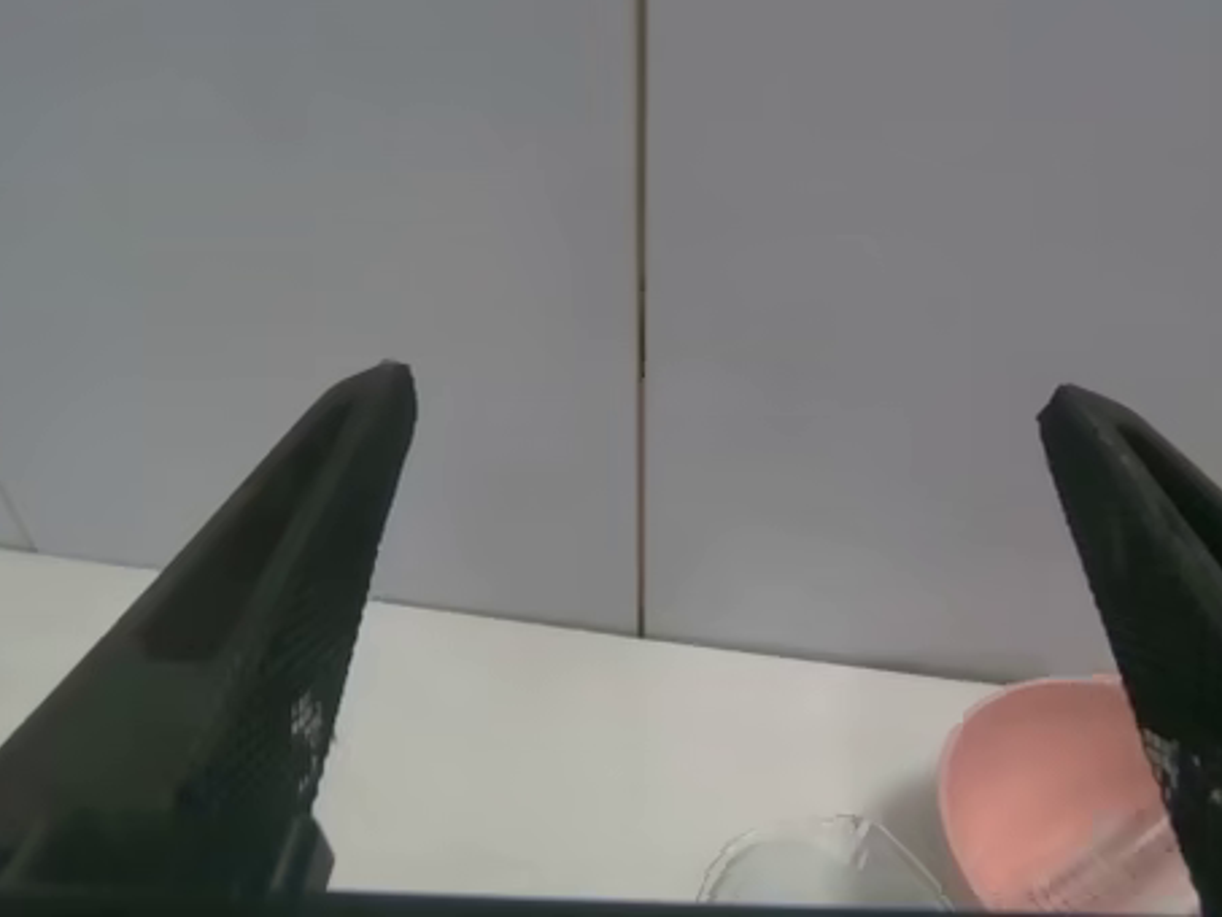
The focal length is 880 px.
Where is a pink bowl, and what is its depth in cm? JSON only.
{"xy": [1042, 772], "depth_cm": 38.6}
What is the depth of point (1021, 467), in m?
0.402
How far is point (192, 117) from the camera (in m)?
0.382
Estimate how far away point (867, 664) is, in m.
0.484
